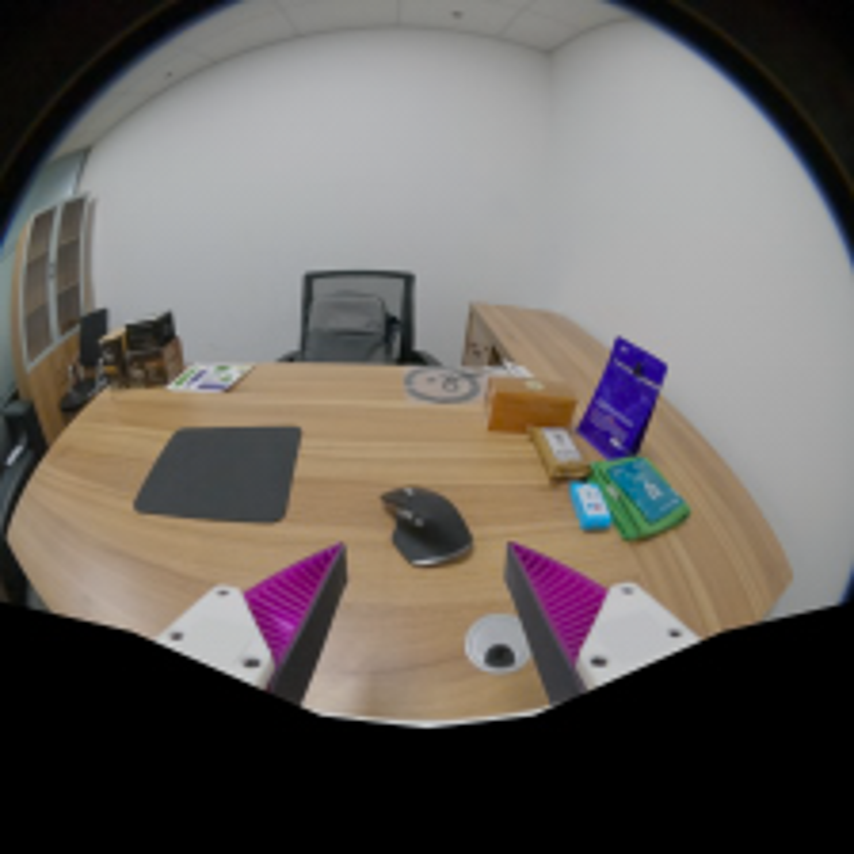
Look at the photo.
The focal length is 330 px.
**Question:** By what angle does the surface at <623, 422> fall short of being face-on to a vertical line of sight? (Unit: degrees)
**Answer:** 80

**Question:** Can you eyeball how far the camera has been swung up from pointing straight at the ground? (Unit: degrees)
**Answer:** 56

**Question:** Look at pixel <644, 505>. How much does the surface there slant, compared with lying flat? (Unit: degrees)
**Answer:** 9

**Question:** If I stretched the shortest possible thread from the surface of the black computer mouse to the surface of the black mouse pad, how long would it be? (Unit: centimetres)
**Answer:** 12.3

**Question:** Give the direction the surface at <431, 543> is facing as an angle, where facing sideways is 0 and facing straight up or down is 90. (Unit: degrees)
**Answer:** 68

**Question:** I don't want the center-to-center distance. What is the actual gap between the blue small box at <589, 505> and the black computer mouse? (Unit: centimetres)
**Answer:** 15.8

